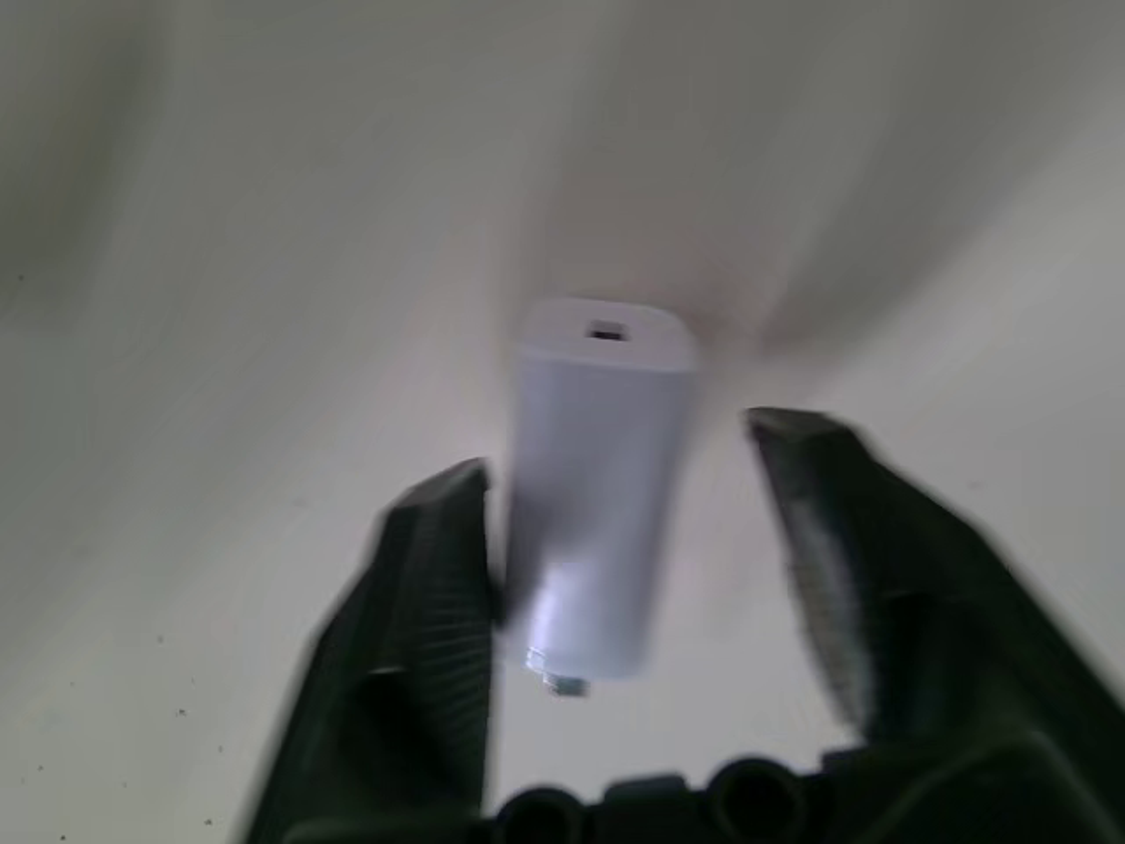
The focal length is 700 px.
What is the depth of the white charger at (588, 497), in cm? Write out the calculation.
Physical size ≈ 2.1 cm
Endpoints: (510, 487), (668, 508)
Apparent size = √((668 − 510)² + (508 − 487)²) = 159 px
Depth = focal length × physical size / apparent size = 700 × 2.1 / 159 = 9.2 cm
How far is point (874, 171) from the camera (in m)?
0.103
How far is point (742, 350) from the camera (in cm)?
11.3
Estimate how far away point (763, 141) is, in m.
0.102
